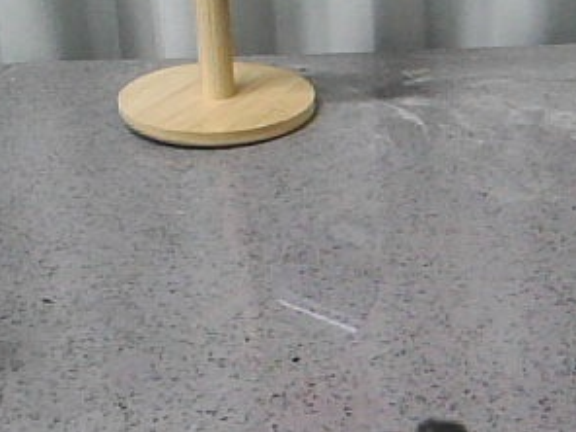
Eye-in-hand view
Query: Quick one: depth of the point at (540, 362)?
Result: Estimated at 36.1 centimetres.
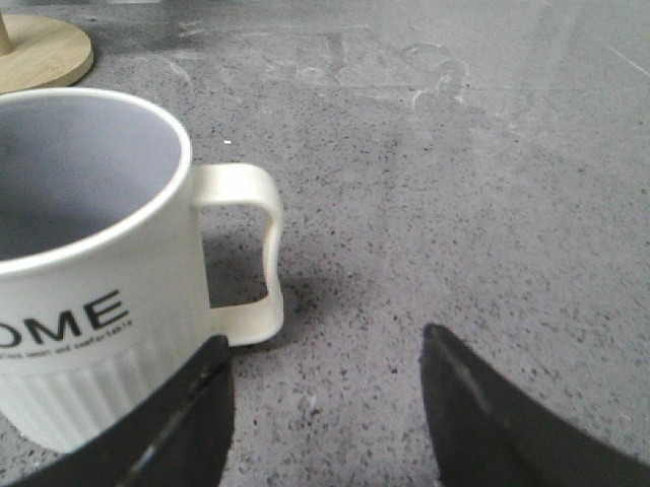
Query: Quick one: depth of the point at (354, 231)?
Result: Estimated at 25.2 centimetres.
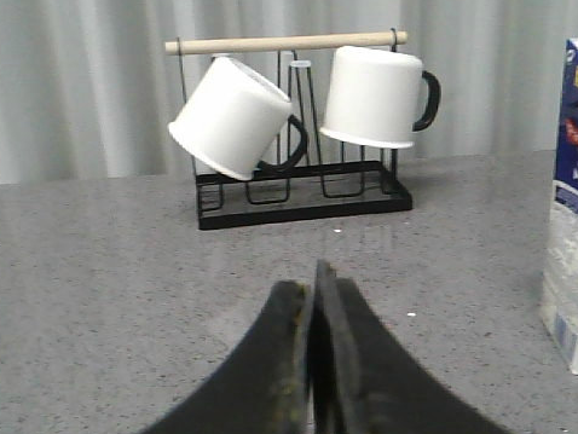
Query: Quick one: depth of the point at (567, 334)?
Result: Estimated at 39.4 centimetres.
